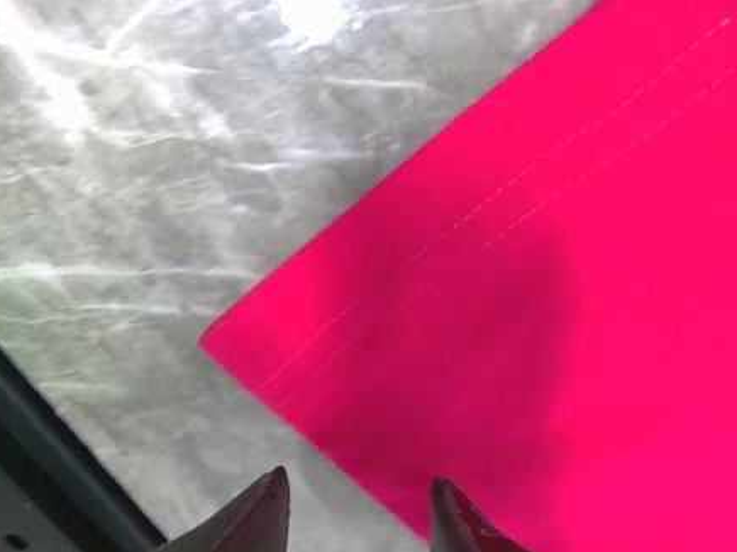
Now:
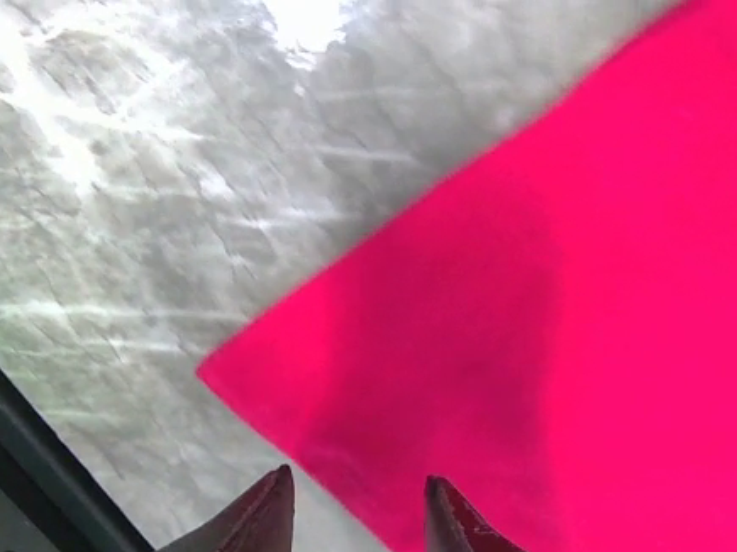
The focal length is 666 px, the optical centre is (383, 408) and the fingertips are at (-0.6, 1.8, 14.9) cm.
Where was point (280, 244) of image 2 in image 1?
[286, 190]
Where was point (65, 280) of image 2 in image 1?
[59, 238]
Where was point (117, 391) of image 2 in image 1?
[118, 360]
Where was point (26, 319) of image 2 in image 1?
[19, 283]
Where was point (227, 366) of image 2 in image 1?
[233, 329]
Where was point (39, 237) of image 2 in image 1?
[29, 192]
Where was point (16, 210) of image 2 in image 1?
[3, 162]
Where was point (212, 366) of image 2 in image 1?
[217, 329]
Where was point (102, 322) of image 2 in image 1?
[99, 284]
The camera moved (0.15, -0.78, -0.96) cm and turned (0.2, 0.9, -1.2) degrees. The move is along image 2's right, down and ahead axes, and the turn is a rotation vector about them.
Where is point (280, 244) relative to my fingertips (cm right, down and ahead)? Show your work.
Same point in image 1: (286, 190)
Lens distortion: small
With the camera's turn undone = (286, 190) rotated by (-0.2, -0.9, 1.2) degrees = (280, 190)
Shift in y = 190 − 244 = -54 px
Pixels from centre = 190 − 408 = -218 px
Depth = (focal length × move down − pixels from centre × move ahead) ÷ shift = (666 × (-0.78) − (-218) × (-0.96)) ÷ (-54) = (-519.48 − 209.28) ÷ (-54) = -728.76 ÷ (-54) = 13.5 cm
Right of the camera = (x − centre x) × depth ÷ focal length = (280 − 383) × 13.5 ÷ 666 = -2.1 cm
Down from the camera = (y − centre y) × depth ÷ focal length = (244 − 408) × 13.5 ÷ 666 = -3.3 cm
From the fingertips = (right, down, depth) − fingertips = (-2.1, -3.3, 13.5) − (-0.6, 1.8, 14.9) = (-1.5, -5.1, -1.4) cm
If I closed now, would that point be between the fingertips? no
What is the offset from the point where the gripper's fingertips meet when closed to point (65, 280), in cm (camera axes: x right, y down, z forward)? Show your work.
Same point in image 1: (59, 238)
Lens distortion: small
With the camera's turn undone = (59, 238) rotated by (-0.2, -0.9, 1.2) degrees = (50, 232)
Shift in y = 232 − 280 = -48 px
Pixels from centre = 232 − 408 = -176 px
Depth = (focal length × move down − pixels from centre × move ahead) ÷ shift = (666 × (-0.78) − (-176) × (-0.96)) ÷ (-48) = (-519.48 − 168.96) ÷ (-48) = -688.44 ÷ (-48) = 14.3 cm
Right of the camera = (x − centre x) × depth ÷ focal length = (65 − 383) × 14.3 ÷ 666 = -6.8 cm
Down from the camera = (y − centre y) × depth ÷ focal length = (280 − 408) × 14.3 ÷ 666 = -2.7 cm
From the fingertips = (right, down, depth) − fingertips = (-6.8, -2.7, 14.3) − (-0.6, 1.8, 14.9) = (-6.2, -4.5, -0.6) cm
If I closed now, would that point be between the fingertips? no
